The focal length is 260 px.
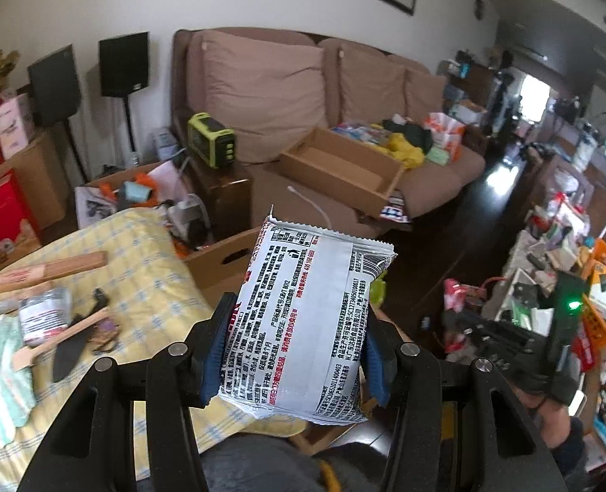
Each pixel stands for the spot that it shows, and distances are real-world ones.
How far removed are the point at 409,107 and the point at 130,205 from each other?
1.598 meters

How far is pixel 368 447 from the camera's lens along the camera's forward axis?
0.357 metres

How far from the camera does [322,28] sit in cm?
105.8

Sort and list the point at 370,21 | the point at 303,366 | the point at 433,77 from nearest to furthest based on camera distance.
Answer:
the point at 303,366 → the point at 370,21 → the point at 433,77

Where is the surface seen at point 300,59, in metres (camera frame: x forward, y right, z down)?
(0.882, -0.001, -0.766)

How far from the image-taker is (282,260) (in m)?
0.104

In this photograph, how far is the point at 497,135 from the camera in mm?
2894

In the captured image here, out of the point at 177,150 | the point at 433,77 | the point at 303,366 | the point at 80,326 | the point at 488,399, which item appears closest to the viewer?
the point at 488,399

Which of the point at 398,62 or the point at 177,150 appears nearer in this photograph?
the point at 177,150

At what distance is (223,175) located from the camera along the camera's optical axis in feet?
1.742

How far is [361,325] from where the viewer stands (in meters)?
0.091

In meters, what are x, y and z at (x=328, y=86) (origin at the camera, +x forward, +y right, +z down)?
(1.078, 0.130, -0.755)

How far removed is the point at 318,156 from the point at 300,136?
0.372ft

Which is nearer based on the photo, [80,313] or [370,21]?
[80,313]

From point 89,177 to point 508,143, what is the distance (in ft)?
15.447

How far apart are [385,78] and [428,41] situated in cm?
110.2

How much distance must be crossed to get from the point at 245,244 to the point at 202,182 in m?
0.181

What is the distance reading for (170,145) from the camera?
819 mm

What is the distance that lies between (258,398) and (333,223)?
68.9 cm

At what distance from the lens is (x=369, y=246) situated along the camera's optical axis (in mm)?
113

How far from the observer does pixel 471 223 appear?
1.625 metres

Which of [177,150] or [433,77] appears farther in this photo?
[433,77]

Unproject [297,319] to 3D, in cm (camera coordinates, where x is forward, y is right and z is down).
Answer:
(9.1, -0.2, 2.6)
